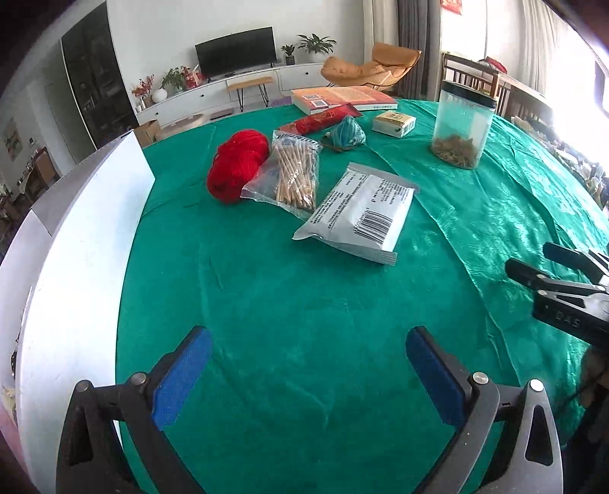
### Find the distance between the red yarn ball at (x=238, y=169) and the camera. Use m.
0.208 metres or so.

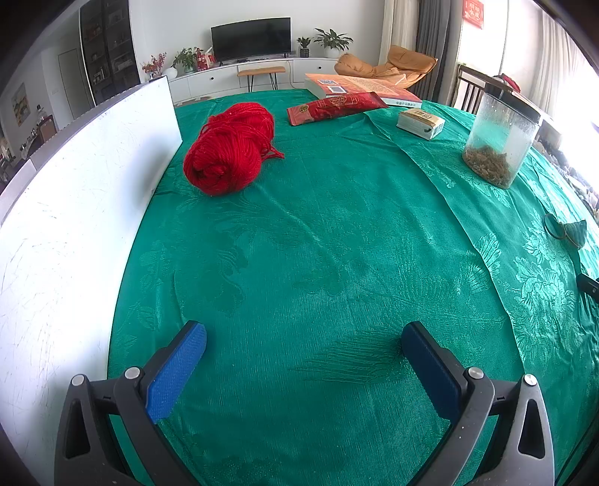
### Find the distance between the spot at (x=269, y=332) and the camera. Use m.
0.110 metres or so.

